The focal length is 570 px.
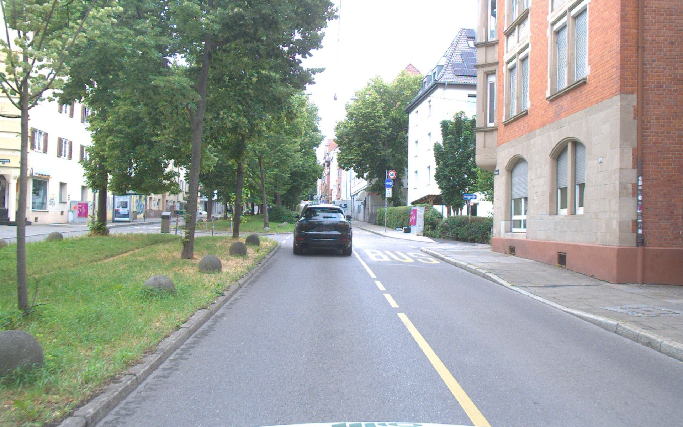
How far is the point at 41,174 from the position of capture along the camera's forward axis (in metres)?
37.5

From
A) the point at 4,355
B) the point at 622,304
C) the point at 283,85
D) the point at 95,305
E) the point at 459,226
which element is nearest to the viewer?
the point at 4,355

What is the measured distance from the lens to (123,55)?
35.2 ft

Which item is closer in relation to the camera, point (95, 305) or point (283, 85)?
point (95, 305)

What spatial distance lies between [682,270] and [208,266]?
34.4 ft

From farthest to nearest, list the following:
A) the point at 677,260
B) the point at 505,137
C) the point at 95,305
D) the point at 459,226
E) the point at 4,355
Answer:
the point at 459,226, the point at 505,137, the point at 677,260, the point at 95,305, the point at 4,355

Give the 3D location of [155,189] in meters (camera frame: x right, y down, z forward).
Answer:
(-6.40, -0.67, 19.23)

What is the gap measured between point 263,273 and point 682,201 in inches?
383

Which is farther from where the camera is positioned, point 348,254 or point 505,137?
point 505,137

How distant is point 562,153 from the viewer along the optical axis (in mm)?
16759

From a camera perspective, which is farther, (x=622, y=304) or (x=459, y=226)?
(x=459, y=226)

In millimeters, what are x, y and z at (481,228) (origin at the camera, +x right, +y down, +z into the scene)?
(8219, 1112, 35175)

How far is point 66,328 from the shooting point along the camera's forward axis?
6023 millimetres

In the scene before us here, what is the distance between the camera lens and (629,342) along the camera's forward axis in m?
7.42

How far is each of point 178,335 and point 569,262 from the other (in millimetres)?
11925

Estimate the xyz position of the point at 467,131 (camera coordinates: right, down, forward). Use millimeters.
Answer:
(7566, -4729, 36199)

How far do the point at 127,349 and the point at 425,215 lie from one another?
107 ft

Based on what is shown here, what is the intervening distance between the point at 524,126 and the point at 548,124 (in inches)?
80.2

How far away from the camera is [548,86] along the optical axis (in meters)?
17.2

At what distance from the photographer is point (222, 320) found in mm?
7995

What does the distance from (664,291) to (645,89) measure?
14.2 ft

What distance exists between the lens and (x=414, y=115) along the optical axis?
56303 mm

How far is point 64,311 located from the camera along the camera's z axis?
22.2 ft
